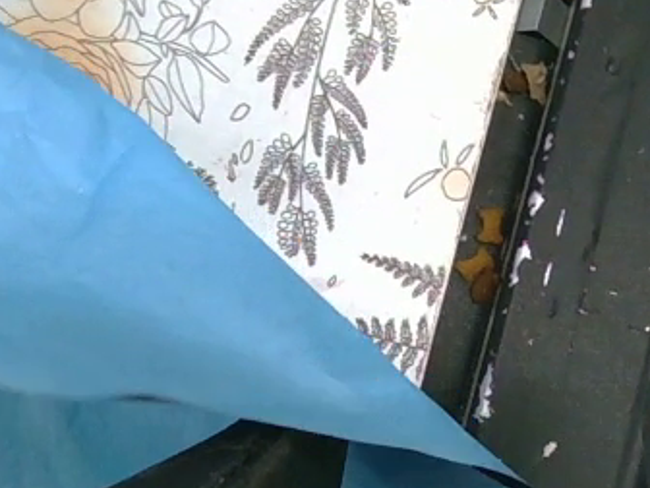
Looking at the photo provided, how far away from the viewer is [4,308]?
0.399 feet

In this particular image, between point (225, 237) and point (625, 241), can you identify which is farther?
point (625, 241)

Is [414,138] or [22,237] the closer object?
[22,237]

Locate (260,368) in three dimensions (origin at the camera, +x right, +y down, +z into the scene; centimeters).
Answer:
(-0.9, 1.8, 12.0)

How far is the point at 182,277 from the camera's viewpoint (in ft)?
0.415

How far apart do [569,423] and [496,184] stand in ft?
0.214

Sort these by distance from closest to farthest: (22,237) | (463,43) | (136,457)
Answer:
(22,237)
(136,457)
(463,43)

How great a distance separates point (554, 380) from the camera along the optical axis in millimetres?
207

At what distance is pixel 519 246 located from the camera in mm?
213

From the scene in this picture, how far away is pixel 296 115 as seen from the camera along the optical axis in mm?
223

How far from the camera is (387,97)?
221 millimetres

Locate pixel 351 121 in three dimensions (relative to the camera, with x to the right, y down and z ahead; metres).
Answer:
(0.008, -0.032, 0.221)

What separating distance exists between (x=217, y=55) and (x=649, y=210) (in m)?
0.119

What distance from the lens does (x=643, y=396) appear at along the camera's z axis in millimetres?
204

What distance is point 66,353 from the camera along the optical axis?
119mm

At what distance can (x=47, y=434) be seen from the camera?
0.202m

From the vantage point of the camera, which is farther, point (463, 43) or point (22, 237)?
point (463, 43)

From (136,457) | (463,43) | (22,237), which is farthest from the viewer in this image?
(463,43)

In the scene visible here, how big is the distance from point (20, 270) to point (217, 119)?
0.350ft

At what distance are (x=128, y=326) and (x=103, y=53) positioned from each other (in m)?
0.126

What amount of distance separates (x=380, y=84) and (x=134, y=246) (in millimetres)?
111

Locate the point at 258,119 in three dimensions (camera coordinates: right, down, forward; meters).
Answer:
(-0.016, -0.032, 0.224)

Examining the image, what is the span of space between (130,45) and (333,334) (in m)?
0.130
